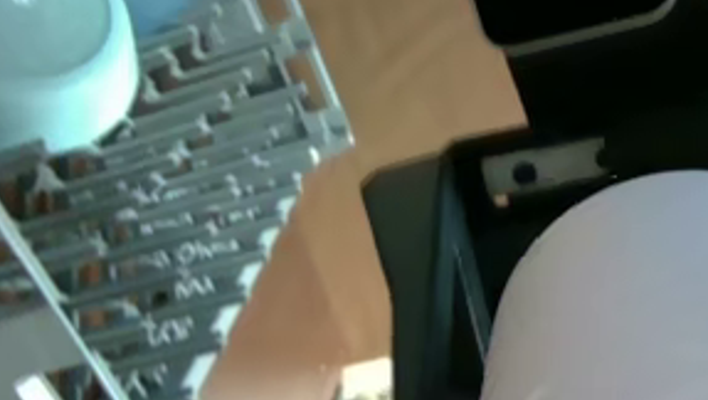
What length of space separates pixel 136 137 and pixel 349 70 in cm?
29.5

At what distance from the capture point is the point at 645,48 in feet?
0.554

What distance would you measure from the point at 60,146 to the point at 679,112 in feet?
1.150

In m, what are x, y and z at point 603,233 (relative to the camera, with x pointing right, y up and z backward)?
(0.031, -0.004, -0.097)

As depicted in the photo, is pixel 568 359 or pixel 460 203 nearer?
pixel 568 359

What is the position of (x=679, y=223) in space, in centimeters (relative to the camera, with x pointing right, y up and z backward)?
(3.8, -0.3, -9.0)

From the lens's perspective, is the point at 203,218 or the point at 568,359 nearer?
the point at 568,359

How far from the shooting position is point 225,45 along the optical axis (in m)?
0.770

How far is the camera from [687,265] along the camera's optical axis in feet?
0.255

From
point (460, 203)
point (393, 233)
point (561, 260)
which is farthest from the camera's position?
point (460, 203)

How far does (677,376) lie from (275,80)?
771 millimetres

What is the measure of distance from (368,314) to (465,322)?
802mm

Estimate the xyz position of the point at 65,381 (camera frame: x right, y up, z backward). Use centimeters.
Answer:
(-14.2, -9.1, -41.9)

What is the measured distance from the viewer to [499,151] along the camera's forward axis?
0.618ft

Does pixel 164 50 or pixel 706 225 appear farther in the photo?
pixel 164 50

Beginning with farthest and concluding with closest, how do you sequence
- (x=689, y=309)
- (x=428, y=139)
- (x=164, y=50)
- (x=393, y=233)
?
(x=428, y=139)
(x=164, y=50)
(x=393, y=233)
(x=689, y=309)

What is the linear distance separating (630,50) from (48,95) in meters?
0.323

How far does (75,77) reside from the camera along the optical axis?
1.390 ft

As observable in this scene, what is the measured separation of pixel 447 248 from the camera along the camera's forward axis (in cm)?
16.0

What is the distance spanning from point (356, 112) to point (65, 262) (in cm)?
41.1

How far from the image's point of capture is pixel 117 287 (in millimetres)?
519

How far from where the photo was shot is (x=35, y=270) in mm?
372

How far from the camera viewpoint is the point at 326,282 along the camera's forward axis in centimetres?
94.8
